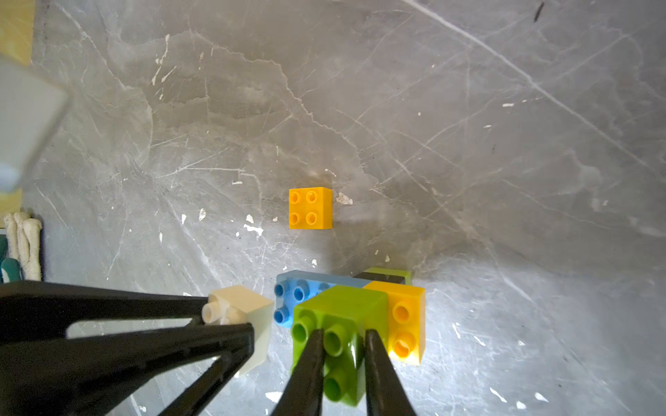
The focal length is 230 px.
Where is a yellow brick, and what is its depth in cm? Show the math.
Location: (310, 201)
Edges: (289, 208), (332, 208)
Apparent size = 332 - 289 = 43 px
Real size ~ 3.2 cm
Depth = focal length * real size / apparent size = 230 * 3.2 / 43 = 17.1 cm
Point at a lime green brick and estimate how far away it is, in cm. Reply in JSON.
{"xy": [345, 309], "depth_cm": 9.2}
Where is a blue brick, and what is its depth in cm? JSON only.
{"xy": [299, 285], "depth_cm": 13.5}
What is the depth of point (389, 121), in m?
0.173
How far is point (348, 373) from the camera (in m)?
0.084
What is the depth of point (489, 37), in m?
0.153
